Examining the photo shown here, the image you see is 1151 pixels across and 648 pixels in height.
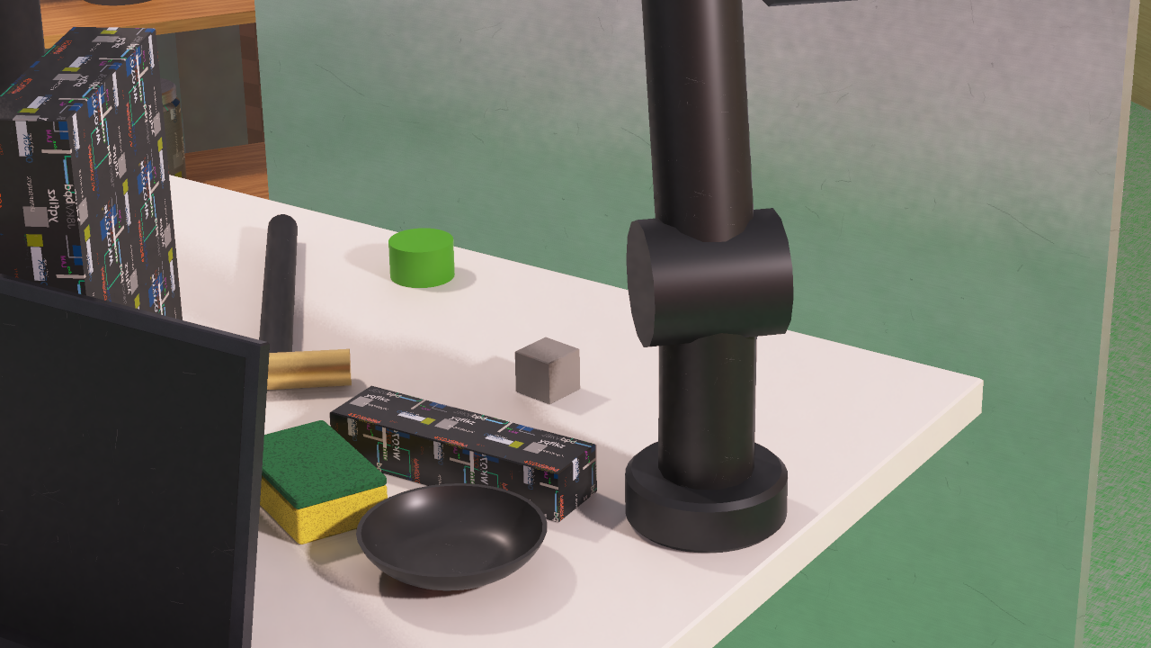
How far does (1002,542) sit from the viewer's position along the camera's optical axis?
193.3 centimetres

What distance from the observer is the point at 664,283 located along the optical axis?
1.354 meters

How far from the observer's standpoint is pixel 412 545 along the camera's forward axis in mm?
1428

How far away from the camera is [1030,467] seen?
189.1cm

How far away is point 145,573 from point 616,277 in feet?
2.885

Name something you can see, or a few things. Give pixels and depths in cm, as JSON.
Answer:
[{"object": "hammer", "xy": [281, 319], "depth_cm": 170.0}, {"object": "bowl", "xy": [451, 535], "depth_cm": 143.9}]

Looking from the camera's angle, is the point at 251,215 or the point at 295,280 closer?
the point at 295,280

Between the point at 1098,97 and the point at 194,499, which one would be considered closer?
the point at 194,499

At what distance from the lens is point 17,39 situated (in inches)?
61.78

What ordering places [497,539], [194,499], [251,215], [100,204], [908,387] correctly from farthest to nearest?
1. [251,215]
2. [908,387]
3. [497,539]
4. [100,204]
5. [194,499]

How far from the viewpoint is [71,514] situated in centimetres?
127.6

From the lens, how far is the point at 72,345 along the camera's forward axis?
1255mm

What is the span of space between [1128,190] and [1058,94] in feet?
9.594

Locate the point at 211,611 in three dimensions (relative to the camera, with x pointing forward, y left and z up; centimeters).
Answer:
(123.5, 19.7, -15.5)

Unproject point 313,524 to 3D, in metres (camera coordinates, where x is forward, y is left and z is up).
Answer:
(1.436, 0.165, -0.126)

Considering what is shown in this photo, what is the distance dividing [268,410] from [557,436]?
0.239 m

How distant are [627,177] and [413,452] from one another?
583 millimetres

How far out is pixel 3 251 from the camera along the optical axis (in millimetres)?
1313
